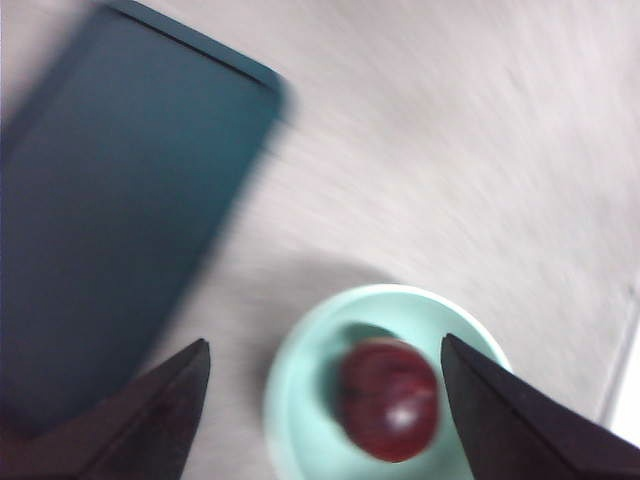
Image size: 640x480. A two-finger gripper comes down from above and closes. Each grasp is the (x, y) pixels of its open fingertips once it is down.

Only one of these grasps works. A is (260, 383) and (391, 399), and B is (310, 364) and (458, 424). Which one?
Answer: B

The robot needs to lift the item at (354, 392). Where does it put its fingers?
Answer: [[353, 470], [413, 326]]

